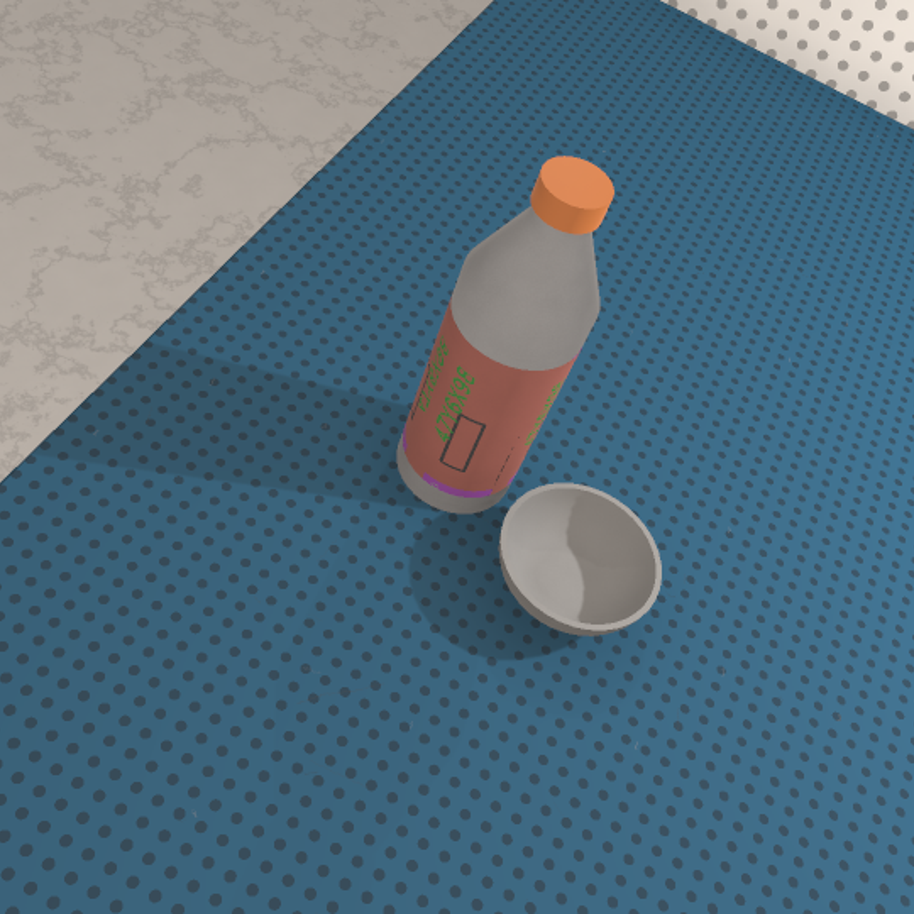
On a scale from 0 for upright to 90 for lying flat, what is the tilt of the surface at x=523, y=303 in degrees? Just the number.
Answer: 25
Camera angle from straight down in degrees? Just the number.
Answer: 39
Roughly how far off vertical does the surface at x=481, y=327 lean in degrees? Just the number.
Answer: 0
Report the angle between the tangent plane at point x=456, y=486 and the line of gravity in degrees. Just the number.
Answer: 0
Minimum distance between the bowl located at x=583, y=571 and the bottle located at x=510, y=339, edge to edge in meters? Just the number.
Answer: 0.013
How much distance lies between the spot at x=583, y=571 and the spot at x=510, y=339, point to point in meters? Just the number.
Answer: 0.148
